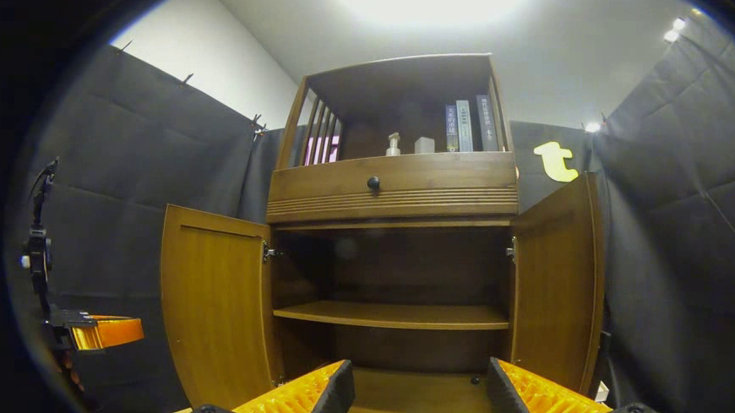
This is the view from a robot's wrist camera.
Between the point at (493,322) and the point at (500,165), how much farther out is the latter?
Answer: ~66 mm
